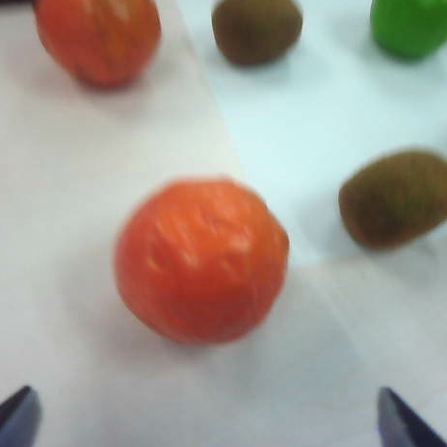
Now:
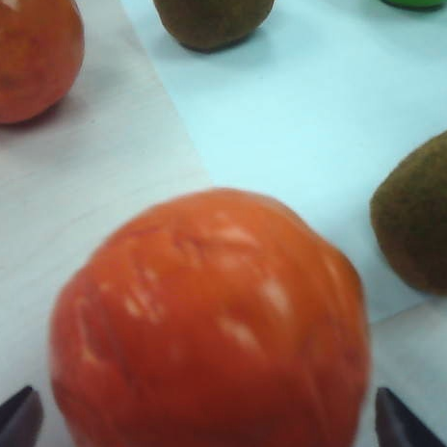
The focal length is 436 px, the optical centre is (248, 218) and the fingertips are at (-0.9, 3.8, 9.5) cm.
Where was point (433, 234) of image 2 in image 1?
[370, 208]
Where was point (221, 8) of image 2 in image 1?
[259, 41]
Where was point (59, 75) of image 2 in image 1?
[140, 63]
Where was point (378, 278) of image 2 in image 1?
[337, 235]
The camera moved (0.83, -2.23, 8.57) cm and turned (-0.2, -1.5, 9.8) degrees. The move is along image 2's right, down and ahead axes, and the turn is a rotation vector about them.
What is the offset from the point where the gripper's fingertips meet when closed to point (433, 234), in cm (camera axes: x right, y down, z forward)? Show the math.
Same point in image 1: (370, 208)
Lens distortion: small
Without the rotation = (370, 208) rotated by (0.2, 1.5, -9.8) degrees = (379, 185)
Disparity in x = 379 - 433 = -54 px
Pixels from centre = 379 - 248 = 131 px
Depth = (focal length × move right - pixels from centre × move ahead) / disparity = (436 × 0.83 - 131 × 8.57) / (-54) = (361.88 - 1122.67) / (-54) = -760.79 / (-54) = 14.1 cm
Right of the camera = (x - centre x) × depth / focal length = (433 - 248) × 14.1 / 436 = 6.0 cm
Down from the camera = (y - centre y) × depth / focal length = (234 - 218) × 14.1 / 436 = 0.5 cm
Offset = (right, down, depth) - fingertips = (6.0, 0.5, 14.1) - (-0.9, 3.8, 9.5) = (6.9, -3.3, 4.6) cm
Is that point where the fingertips would close? no
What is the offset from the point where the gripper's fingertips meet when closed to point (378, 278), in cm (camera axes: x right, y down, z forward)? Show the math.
Same point in image 1: (337, 235)
Lens distortion: small
Without the rotation = (337, 235) rotated by (0.2, 1.5, -9.8) degrees = (350, 217)
Disparity in y = 217 - 278 = -61 px
Pixels from centre = 217 - 218 = -1 px
Depth = (focal length × move down - pixels from centre × move ahead) / disparity = (436 × (-2.23) - (-1) × 8.57) / (-61) = (-972.28 - (-8.57)) / (-61) = -963.71 / (-61) = 15.8 cm
Right of the camera = (x - centre x) × depth / focal length = (378 - 248) × 15.8 / 436 = 4.7 cm
Down from the camera = (y - centre y) × depth / focal length = (278 - 218) × 15.8 / 436 = 2.2 cm
Offset = (right, down, depth) - fingertips = (4.7, 2.2, 15.8) - (-0.9, 3.8, 9.5) = (5.6, -1.6, 6.3) cm
Is that point where the fingertips would close? no
